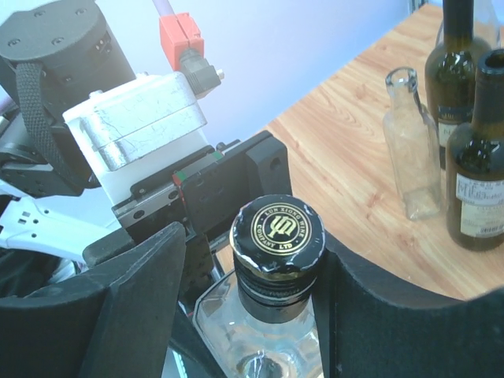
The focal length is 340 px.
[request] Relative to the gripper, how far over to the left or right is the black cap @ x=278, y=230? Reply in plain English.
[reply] To line the gripper up with the black cap @ x=278, y=230, it needs to move 1.3 centimetres to the right.
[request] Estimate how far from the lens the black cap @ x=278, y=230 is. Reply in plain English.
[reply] The distance from the camera to the black cap @ x=278, y=230 is 11.2 centimetres.
